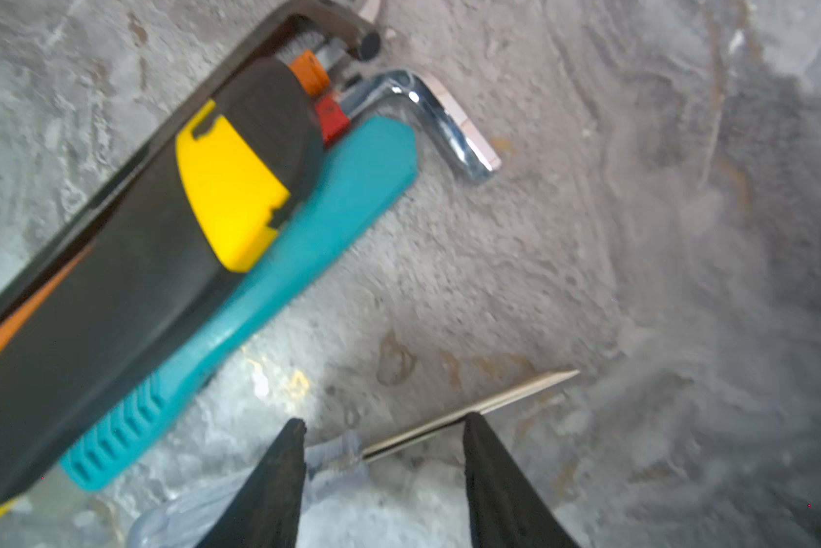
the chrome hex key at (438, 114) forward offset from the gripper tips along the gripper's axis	0.045 m
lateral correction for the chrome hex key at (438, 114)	0.020 m to the right
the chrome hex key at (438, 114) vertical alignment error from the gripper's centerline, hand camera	0.077 m up
